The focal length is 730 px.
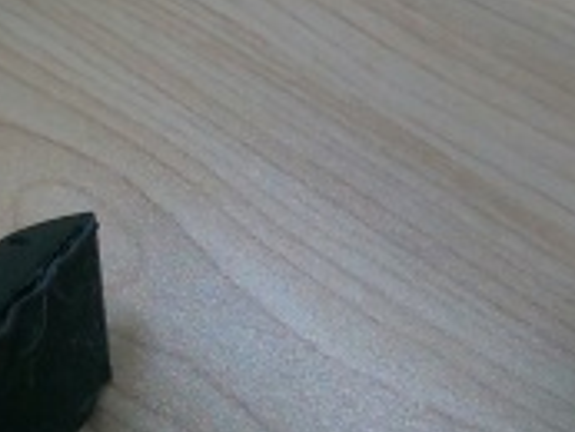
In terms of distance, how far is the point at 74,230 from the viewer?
80 mm

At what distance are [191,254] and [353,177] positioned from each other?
1.11 inches

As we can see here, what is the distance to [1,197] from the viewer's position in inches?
4.65

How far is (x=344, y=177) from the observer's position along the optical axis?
0.116 meters

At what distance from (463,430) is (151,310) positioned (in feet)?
0.156

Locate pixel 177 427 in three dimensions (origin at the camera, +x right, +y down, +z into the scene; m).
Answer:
(-0.015, 0.029, 0.099)

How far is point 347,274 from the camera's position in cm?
10.8

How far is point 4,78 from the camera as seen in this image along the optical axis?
130 mm

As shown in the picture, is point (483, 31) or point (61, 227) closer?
point (61, 227)

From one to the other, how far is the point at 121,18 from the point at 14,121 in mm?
27

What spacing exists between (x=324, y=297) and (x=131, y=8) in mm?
68

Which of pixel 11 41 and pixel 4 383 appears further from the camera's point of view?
pixel 11 41

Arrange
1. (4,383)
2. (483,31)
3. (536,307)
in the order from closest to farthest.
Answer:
(4,383)
(536,307)
(483,31)

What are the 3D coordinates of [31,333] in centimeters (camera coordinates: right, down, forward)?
(-2.4, 1.1, 7.0)

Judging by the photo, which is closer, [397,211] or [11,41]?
[397,211]

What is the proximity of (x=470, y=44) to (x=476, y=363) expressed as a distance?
0.058 meters

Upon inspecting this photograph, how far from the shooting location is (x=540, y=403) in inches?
3.83

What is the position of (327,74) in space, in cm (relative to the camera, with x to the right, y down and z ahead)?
(0.7, -2.5, 12.6)

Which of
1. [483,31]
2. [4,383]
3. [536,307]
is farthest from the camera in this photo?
[483,31]

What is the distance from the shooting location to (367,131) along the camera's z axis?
0.120m

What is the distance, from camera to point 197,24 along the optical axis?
0.436 ft

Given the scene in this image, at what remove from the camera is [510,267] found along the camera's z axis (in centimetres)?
10.7

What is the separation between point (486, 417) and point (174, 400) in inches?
1.69
